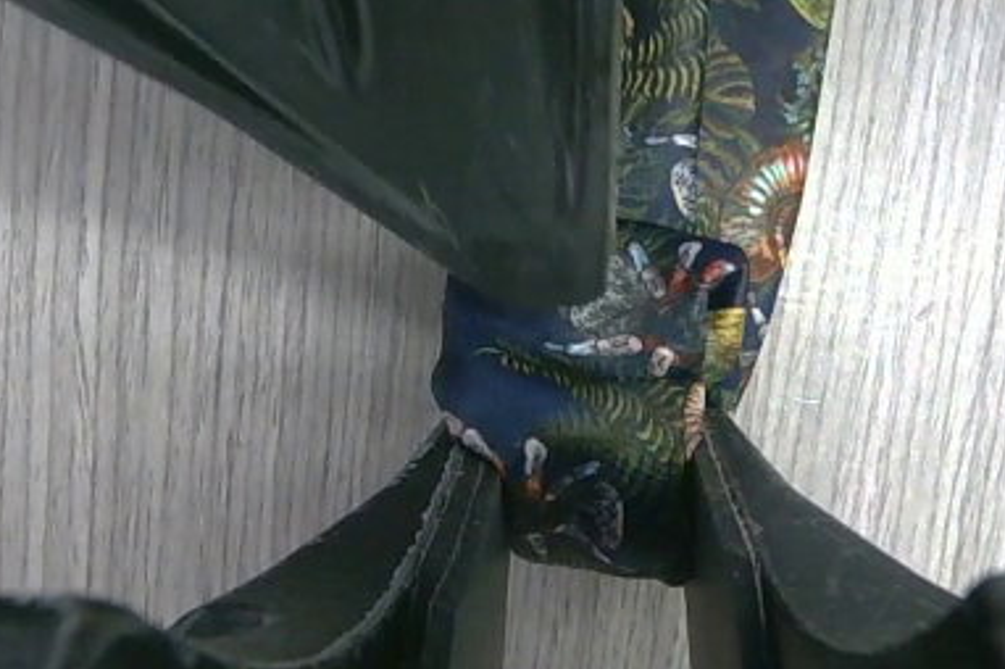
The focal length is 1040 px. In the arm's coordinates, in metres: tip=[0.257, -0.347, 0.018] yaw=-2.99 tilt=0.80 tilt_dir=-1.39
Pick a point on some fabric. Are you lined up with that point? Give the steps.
Fabric: at (582, 399)
Where the gripper would land if lowered straight down: (595, 424)
Gap right in the picture: about -0.001 m
Gap up in the picture: about 0.008 m
Picture right, in the arm's axes = (cos(yaw), sin(yaw)) = (cos(-2.99), sin(-2.99)) = (-0.989, -0.151)
Picture up, in the arm's axes = (-sin(yaw), cos(yaw)) = (0.151, -0.989)
Move = gap right * picture right + gap up * picture up = -0.001 * (-0.989, -0.151) + 0.008 * (0.151, -0.989) = (0.002, -0.008) m
Target = tip + move = (0.257, -0.347) + (0.002, -0.008) = (0.259, -0.355) m
Length of the move = sqrt(0.002^2 + (-0.008)^2) = 0.008 m
Lined up (within 0.02 m)? 0.008 < 0.02, so yes
